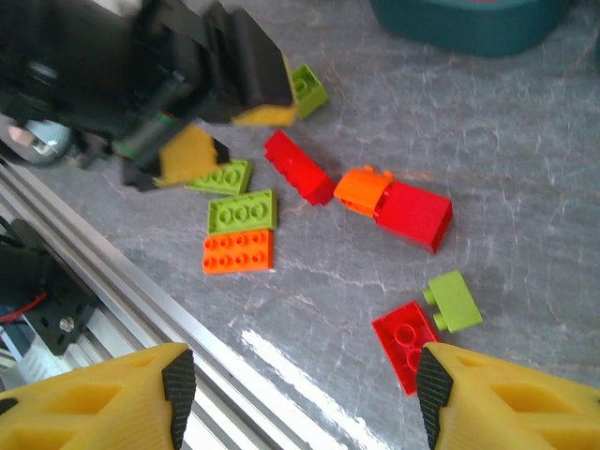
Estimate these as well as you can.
Between saying the red brick at pixel (408,346) is on the photo's right and saying it is on the photo's left, which is the mistake, the second or the first? the second
Cutting the print down the middle and keeping only the right piece, would you still have most of the small lime brick at pixel (455,300)? yes
